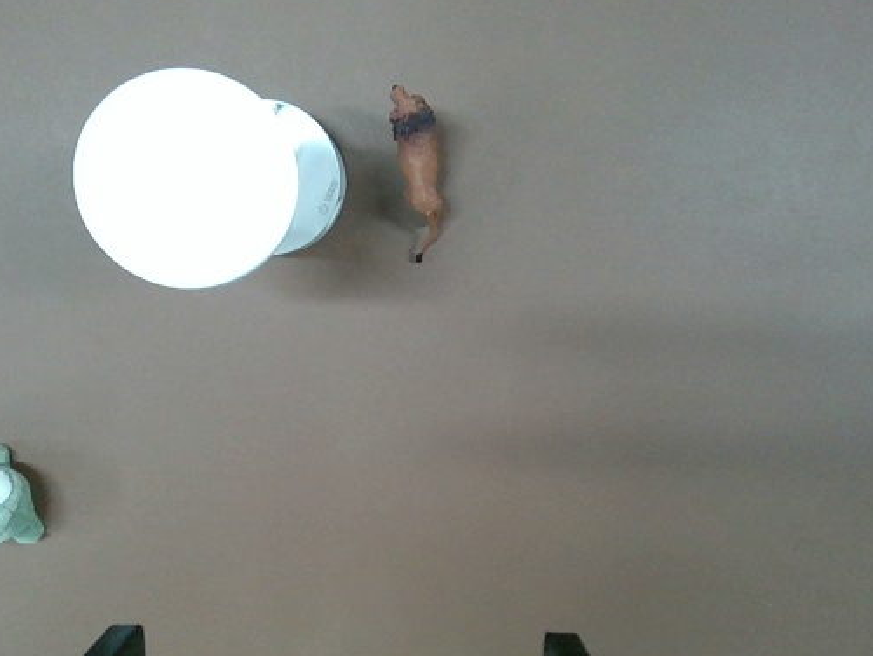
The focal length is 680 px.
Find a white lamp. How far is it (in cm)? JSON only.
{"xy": [201, 180], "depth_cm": 35.2}
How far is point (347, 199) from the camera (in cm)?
56.6
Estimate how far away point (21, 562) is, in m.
0.674
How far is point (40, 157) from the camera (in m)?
0.568
